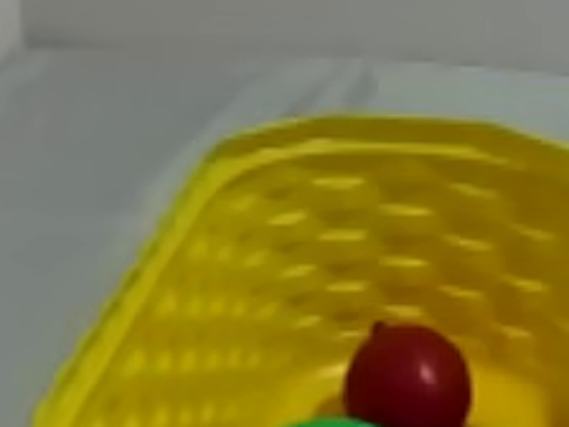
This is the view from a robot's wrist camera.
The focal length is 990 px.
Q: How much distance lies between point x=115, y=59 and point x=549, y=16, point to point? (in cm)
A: My estimate is 32.5 cm.
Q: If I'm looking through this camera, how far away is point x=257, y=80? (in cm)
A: Approximately 69.5 cm.
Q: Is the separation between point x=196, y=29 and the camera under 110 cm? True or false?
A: True
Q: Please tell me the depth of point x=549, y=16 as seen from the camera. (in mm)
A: Somewhere near 682 mm.
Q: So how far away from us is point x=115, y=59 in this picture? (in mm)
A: The depth is 741 mm.
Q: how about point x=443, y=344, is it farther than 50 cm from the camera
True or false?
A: False
